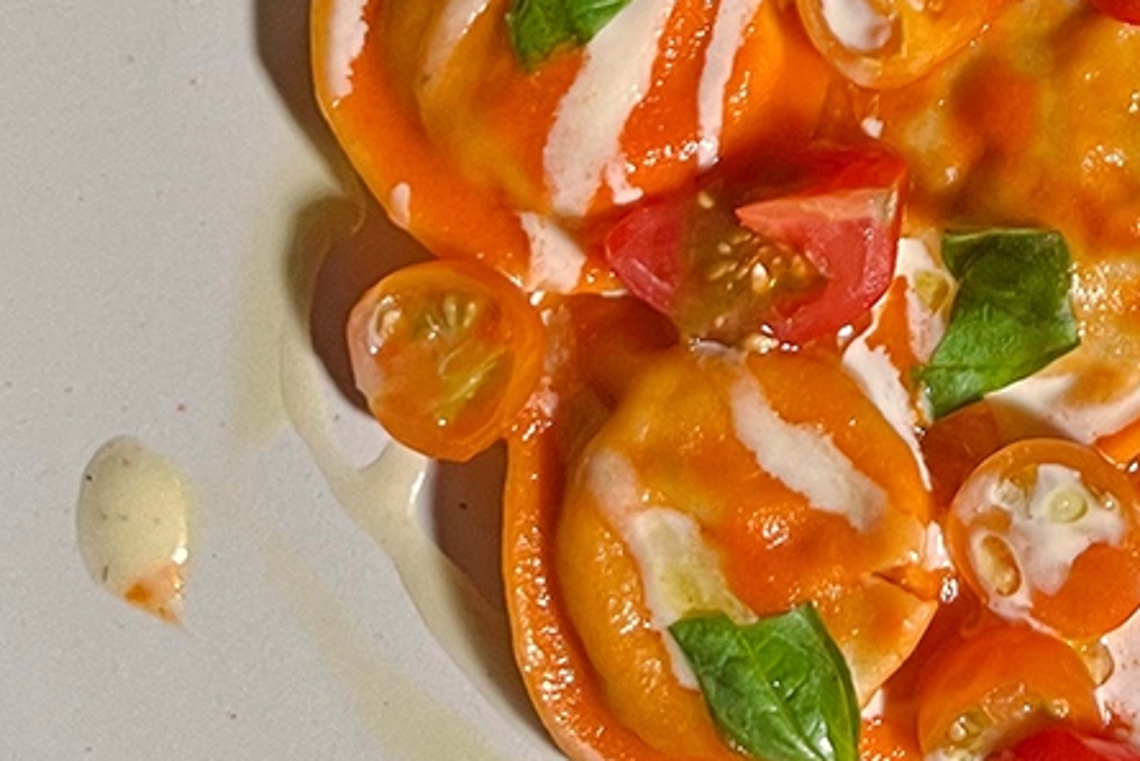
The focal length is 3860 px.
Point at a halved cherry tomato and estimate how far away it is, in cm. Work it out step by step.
Location: (769, 252)
Edge pixels: (623, 278), (900, 229)
Span in the image = sqrt((900 - 623)^2 + (278 - 229)^2) = 281 px
True span: about 2.9 cm
Depth = focal length * true span / span in the image = 3860 * 2.9 / 281 = 39.8 cm
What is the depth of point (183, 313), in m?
0.40
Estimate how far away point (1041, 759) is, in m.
0.40
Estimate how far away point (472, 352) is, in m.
0.40
